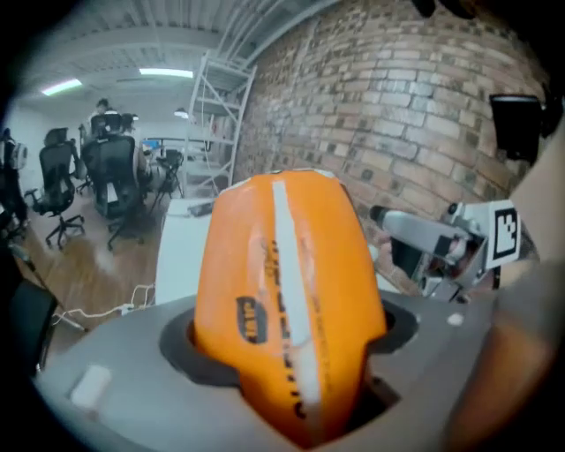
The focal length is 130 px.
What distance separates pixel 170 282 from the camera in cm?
22.0

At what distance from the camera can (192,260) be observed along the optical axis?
288 millimetres

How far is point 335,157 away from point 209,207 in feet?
1.858

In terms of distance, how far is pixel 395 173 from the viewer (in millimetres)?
350

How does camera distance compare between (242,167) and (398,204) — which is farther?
(242,167)

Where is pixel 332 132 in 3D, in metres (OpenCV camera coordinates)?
(0.214, -0.413, 0.509)

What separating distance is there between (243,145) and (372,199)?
4.491ft

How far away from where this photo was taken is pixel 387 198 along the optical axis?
0.381m

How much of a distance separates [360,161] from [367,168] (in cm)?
3.8

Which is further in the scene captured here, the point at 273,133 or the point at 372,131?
the point at 273,133

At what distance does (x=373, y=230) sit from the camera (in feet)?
1.409

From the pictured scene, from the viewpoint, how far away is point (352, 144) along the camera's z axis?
0.449 m

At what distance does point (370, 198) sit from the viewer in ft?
1.410

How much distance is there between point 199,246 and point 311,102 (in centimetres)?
84.8

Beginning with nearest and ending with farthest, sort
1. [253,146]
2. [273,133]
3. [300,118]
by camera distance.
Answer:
[300,118] < [273,133] < [253,146]

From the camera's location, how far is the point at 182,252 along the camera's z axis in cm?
29.5

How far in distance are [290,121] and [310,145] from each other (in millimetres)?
271

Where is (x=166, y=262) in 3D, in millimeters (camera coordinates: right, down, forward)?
(-285, 91, 253)

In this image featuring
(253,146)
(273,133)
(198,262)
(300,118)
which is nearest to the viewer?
(198,262)

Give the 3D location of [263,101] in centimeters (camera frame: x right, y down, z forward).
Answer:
(-18.4, -107.8, 91.3)

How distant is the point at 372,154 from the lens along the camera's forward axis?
399 millimetres

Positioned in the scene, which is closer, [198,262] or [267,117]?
[198,262]

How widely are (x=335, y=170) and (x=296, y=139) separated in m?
0.343
